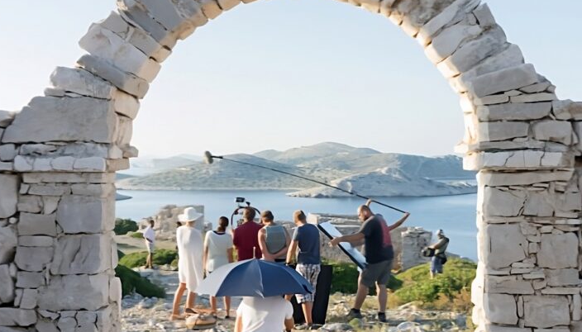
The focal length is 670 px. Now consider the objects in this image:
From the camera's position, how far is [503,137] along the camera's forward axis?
536 cm

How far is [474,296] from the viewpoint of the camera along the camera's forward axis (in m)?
5.76

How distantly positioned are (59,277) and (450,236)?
4035cm

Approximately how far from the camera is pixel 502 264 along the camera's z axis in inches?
211

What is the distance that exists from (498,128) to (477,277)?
1.34 metres

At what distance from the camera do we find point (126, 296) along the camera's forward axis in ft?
36.7

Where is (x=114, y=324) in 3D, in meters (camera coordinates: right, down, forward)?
(-1.56, 1.40, 5.89)

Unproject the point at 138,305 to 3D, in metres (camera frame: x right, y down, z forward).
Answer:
(-2.42, 2.21, 10.57)

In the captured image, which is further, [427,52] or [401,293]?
[401,293]

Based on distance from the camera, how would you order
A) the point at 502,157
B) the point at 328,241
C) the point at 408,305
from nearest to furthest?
the point at 502,157
the point at 408,305
the point at 328,241

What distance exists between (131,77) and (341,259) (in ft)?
40.7

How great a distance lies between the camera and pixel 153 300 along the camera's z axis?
11060 mm

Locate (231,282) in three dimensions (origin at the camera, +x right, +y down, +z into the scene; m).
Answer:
(-0.60, 1.18, 6.76)

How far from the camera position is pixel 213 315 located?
9224 mm

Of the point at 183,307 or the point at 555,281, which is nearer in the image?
the point at 555,281

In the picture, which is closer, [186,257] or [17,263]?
[17,263]

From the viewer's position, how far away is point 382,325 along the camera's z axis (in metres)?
8.81

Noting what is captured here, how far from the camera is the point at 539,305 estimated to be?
5345mm

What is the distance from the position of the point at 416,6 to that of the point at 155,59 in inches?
90.2

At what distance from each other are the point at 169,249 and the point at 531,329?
13086 millimetres

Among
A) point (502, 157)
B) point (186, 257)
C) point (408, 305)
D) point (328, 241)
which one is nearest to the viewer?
point (502, 157)

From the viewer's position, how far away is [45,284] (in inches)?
219

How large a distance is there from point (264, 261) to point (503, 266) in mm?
2521
